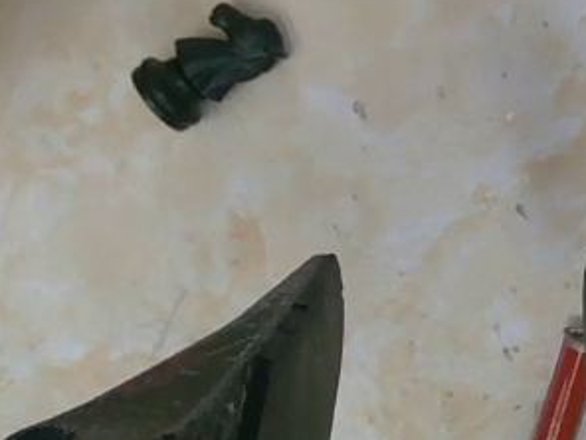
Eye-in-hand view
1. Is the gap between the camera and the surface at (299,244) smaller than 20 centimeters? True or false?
false
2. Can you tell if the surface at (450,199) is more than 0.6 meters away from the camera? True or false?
false
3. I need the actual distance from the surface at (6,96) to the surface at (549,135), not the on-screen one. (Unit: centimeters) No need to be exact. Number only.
18
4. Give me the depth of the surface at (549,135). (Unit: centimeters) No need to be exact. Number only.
23
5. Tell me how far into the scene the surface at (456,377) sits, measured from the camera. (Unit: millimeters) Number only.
254
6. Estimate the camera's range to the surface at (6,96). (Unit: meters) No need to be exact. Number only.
0.31
